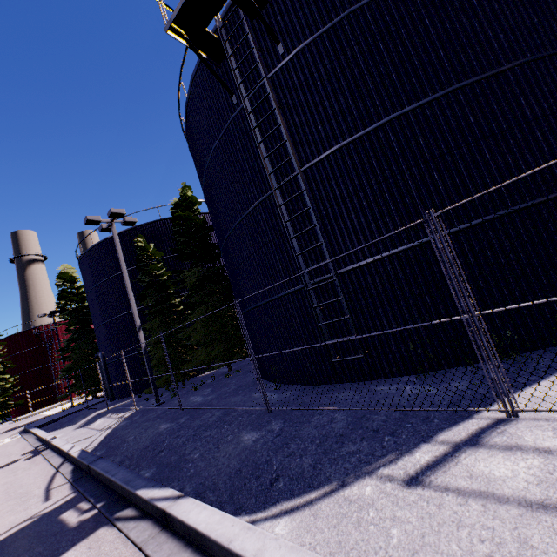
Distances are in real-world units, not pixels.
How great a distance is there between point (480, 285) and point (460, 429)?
3.46 m

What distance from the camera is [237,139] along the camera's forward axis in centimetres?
944

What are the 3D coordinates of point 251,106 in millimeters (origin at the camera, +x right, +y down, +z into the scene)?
(-840, -5439, 8812)

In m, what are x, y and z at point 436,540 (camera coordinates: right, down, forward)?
(1.60, 2.64, 2.81)

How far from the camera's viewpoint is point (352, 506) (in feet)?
11.8

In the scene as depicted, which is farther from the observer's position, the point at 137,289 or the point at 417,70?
the point at 137,289

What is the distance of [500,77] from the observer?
6.30 meters

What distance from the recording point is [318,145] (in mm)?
7625

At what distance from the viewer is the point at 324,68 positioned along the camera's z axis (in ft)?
24.5

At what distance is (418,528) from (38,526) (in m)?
7.09

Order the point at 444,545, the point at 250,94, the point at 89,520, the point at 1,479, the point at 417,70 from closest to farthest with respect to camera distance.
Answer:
the point at 444,545 < the point at 89,520 < the point at 417,70 < the point at 250,94 < the point at 1,479

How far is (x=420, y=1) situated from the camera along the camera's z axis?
6.70 metres

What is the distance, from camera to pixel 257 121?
28.7 feet

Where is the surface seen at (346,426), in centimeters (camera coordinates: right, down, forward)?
(129, 280, 525)

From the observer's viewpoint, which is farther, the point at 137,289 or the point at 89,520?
the point at 137,289

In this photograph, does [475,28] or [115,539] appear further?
[475,28]

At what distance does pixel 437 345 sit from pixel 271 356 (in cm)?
563

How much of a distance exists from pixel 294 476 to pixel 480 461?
267 centimetres

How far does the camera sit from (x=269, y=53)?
8.25 meters

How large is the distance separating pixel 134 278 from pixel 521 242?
871 inches

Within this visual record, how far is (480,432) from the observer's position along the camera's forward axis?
383 cm

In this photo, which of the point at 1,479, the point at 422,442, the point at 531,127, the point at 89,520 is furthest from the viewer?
the point at 1,479

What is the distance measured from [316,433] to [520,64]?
30.1 feet
